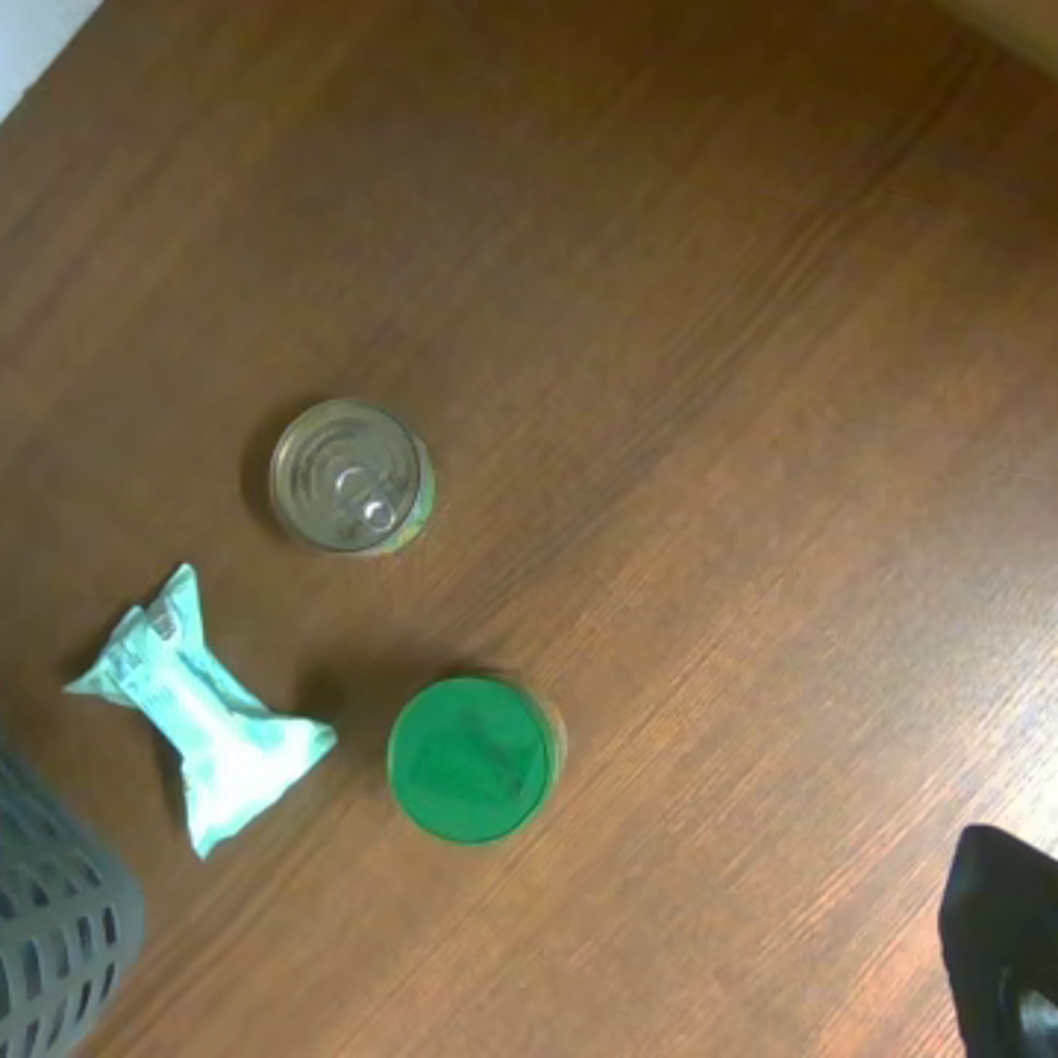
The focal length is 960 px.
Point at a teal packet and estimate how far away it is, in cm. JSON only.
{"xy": [248, 747], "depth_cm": 44.2}
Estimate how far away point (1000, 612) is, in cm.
42.8
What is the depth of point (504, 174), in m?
0.494
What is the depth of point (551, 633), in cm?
46.1
